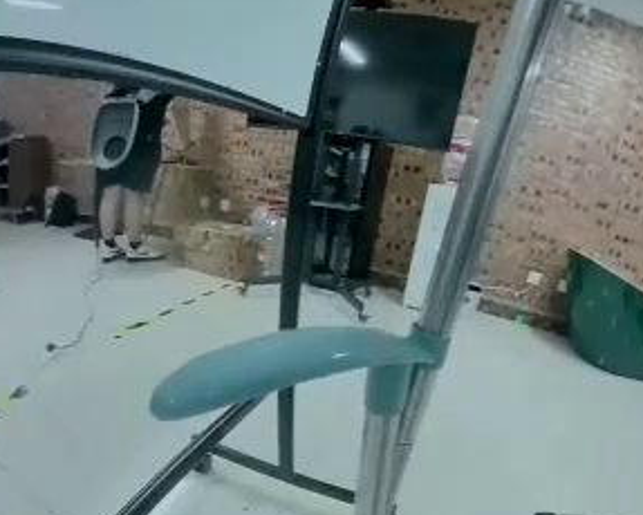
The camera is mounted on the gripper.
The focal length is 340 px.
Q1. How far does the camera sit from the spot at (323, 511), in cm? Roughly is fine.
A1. It's about 68 cm away.

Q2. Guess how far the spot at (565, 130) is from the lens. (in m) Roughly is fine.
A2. I'd estimate 1.93 m.

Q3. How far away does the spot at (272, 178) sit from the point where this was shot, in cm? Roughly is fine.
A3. It's 288 cm away.

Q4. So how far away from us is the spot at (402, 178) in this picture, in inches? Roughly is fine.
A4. The depth is 97 in.

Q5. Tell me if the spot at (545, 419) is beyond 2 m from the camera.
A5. No

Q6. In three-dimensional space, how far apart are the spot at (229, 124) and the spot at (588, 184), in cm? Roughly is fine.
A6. It comes to 279 cm.

